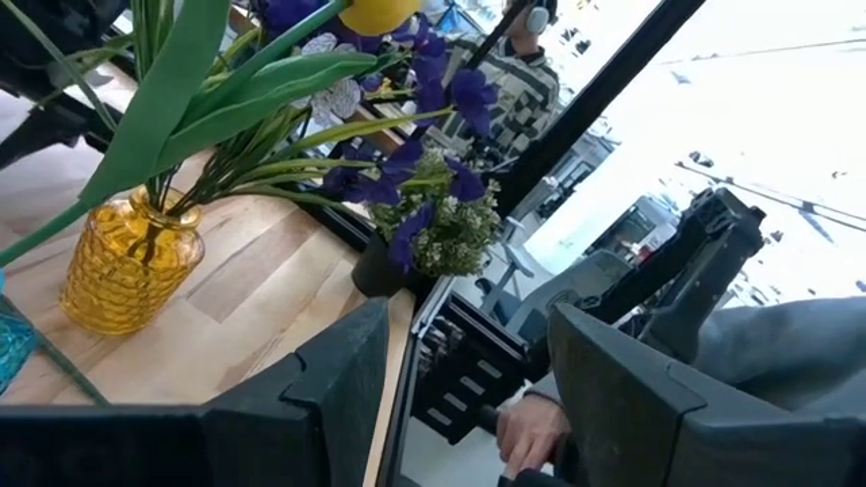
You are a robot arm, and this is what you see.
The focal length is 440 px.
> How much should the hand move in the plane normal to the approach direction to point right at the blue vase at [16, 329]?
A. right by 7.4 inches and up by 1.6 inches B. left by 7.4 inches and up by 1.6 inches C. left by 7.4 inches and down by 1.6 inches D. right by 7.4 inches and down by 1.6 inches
C
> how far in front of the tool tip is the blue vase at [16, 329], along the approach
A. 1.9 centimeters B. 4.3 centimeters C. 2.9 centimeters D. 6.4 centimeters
D
